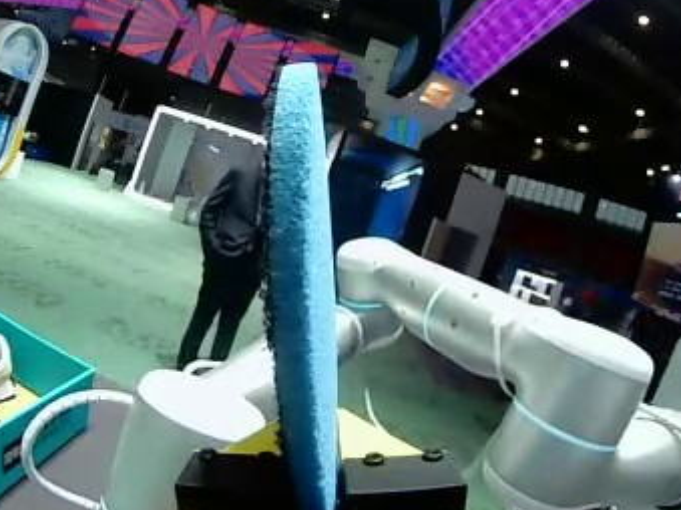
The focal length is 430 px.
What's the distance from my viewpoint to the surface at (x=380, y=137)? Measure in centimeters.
The surface at (x=380, y=137) sits about 643.6 centimeters away.

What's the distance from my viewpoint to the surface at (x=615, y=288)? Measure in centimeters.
The surface at (x=615, y=288) sits about 481.5 centimeters away.

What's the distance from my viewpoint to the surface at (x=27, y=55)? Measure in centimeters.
The surface at (x=27, y=55) sits about 408.0 centimeters away.

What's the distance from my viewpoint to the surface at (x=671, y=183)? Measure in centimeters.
The surface at (x=671, y=183) sits about 461.6 centimeters away.

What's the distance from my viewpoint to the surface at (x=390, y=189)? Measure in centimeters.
The surface at (x=390, y=189) sits about 643.0 centimeters away.

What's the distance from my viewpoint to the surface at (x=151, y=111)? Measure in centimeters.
The surface at (x=151, y=111) sits about 666.5 centimeters away.

